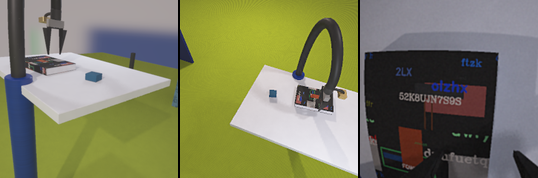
> Of pixel (487, 6) and pixel (403, 33), which sits deeper in the scene?
Pixel (403, 33).
> Of pixel (491, 72) and pixel (380, 62), which sits deeper in the scene?
Pixel (380, 62).
> What's the depth to the book at pixel (431, 119)?
17.4 cm.
> How far would I have to move to get from pixel (487, 6) to the book at pixel (431, 119) in a straight line?
14.4 cm.
> What distance separates pixel (509, 152) from the camera?
18.5 cm.
> Along the viewing direction, how far away is pixel (373, 99)?
19.2 cm.
> Can you tell how far pixel (408, 120) is from the camera?
18.2 cm.
